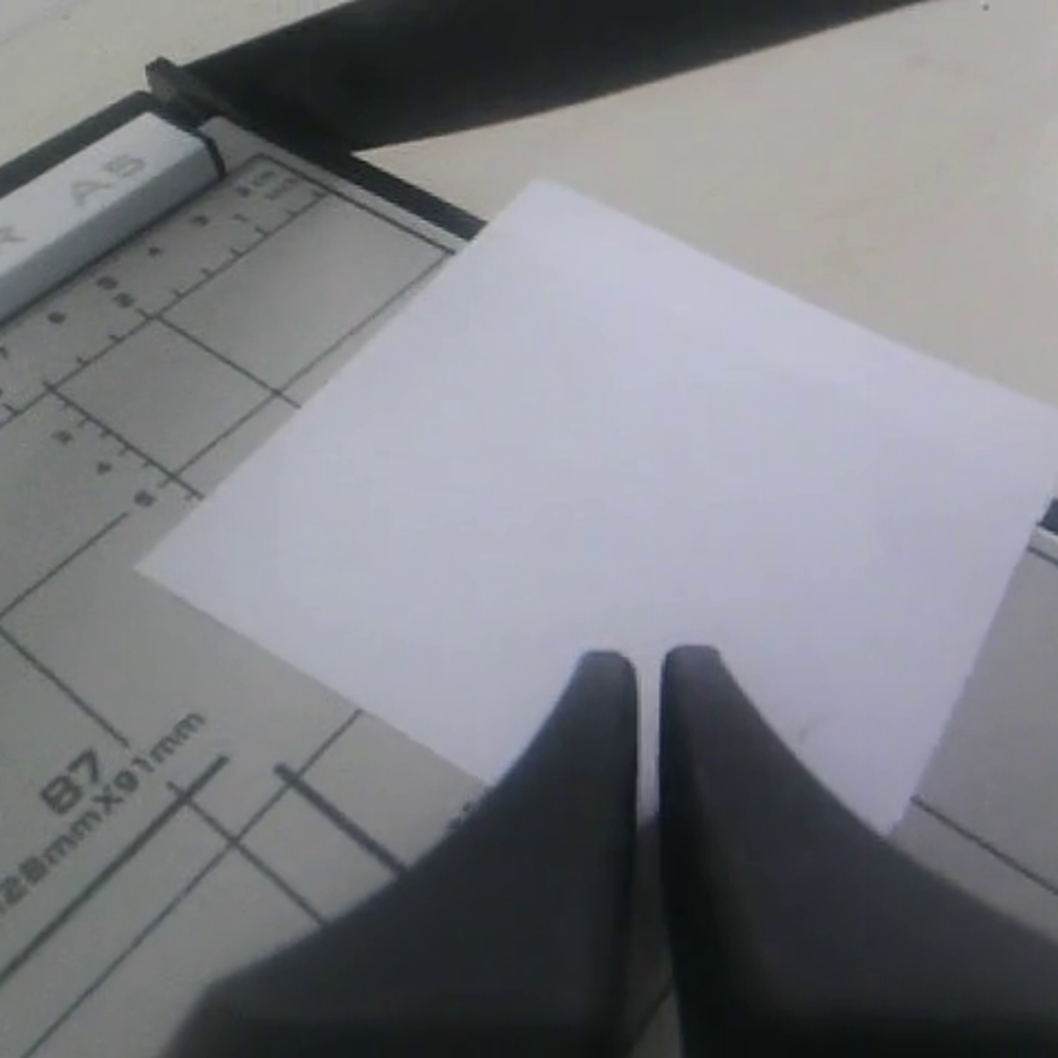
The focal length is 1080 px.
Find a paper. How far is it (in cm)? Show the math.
Position in the image: (611, 441)
Edge pixels: (318, 392), (963, 682)
Size in the image = sqrt((963 - 318)^2 + (682 - 392)^2) = 707 px
True size: about 11.0 cm
Depth = focal length * true size / size in the image = 1080 * 11.0 / 707 = 16.8 cm
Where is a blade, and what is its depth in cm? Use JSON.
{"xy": [501, 56], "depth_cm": 16.5}
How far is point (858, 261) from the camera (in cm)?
24.6
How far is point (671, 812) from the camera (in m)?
0.10
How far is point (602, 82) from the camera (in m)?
0.15
